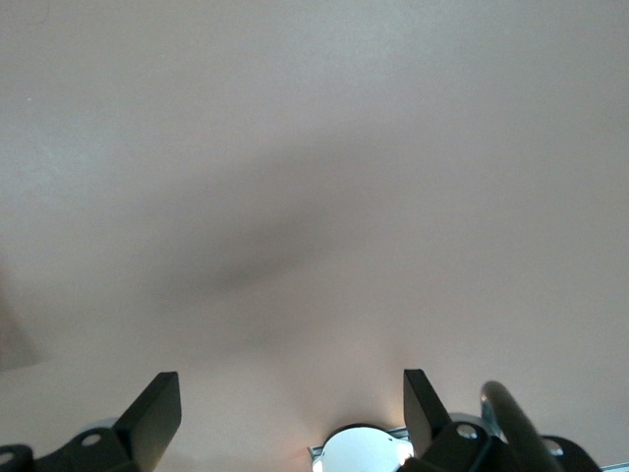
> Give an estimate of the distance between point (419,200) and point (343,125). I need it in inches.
5.7 in
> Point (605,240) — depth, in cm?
53.1 cm
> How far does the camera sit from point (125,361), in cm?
64.7 cm
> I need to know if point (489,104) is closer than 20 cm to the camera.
no
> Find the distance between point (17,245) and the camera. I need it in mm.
576 mm
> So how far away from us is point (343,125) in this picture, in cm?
49.2 cm
